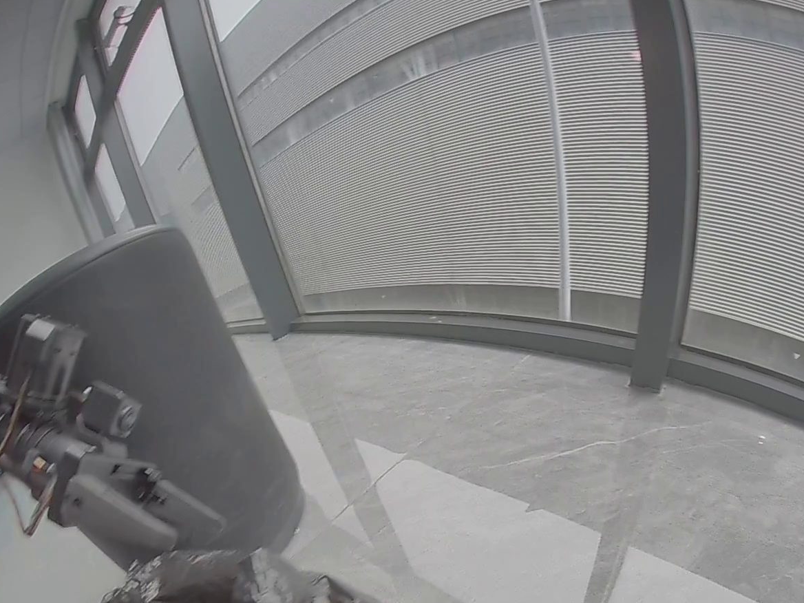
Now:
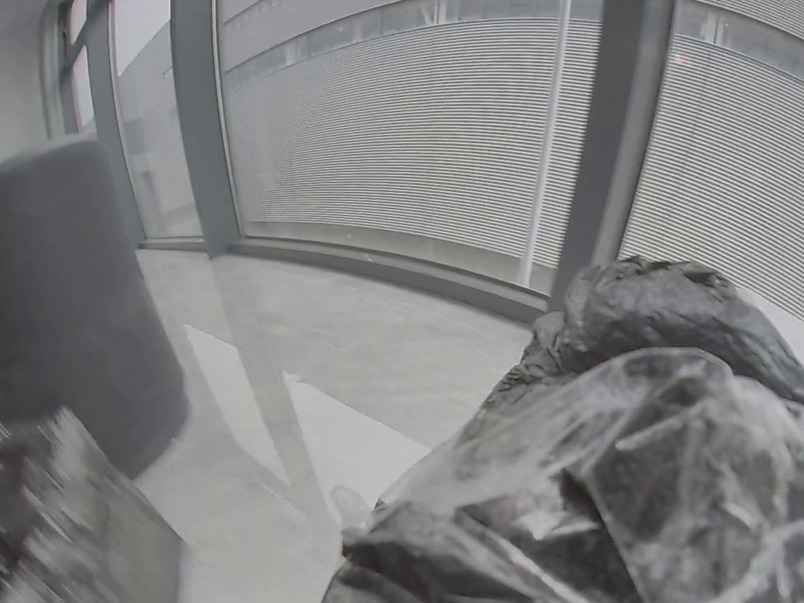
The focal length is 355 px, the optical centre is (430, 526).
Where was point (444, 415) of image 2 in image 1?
[569, 474]
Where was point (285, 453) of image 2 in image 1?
[414, 535]
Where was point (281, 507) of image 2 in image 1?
[425, 596]
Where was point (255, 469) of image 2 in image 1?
[385, 556]
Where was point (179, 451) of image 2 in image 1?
[295, 542]
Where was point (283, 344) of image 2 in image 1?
[378, 418]
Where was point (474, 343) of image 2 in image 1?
[572, 392]
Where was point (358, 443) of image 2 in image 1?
[490, 516]
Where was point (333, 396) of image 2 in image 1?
[448, 468]
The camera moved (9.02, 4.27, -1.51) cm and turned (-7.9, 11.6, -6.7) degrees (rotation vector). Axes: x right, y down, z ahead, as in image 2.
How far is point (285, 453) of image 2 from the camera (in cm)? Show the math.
Same point in image 1: (414, 535)
Lens distortion: too large to triangulate
Estimated depth ≈ 47.5 cm
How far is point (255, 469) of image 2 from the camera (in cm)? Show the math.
Same point in image 1: (385, 556)
Lens distortion: too large to triangulate
Estimated depth ≈ 45.9 cm
